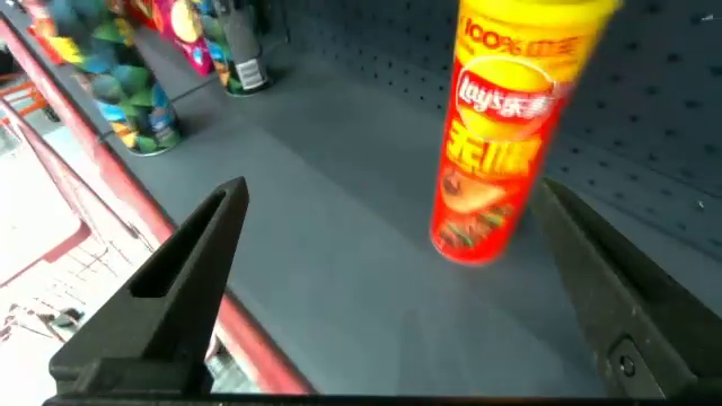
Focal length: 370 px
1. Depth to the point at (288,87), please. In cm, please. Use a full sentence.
From the viewpoint of this photo, the point at (288,87) is 49.8 cm away.
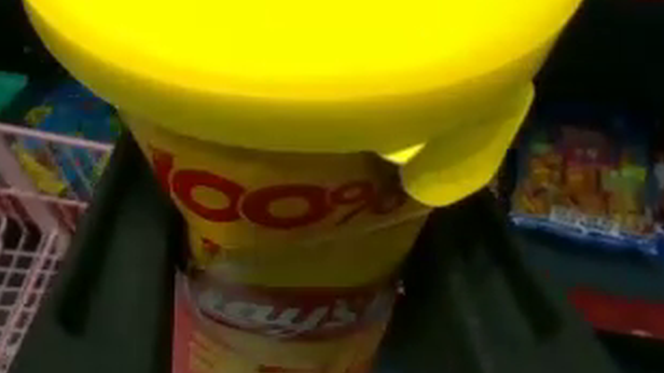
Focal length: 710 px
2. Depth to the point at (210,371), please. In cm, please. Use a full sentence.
From the viewpoint of this photo, the point at (210,371) is 12.0 cm away.
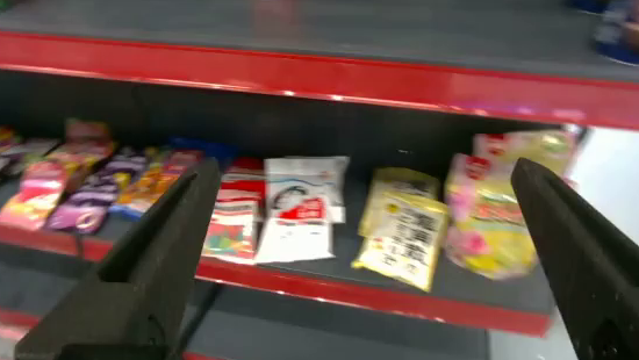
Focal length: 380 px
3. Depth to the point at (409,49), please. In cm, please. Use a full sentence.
From the viewpoint of this photo, the point at (409,49) is 37.8 cm away.
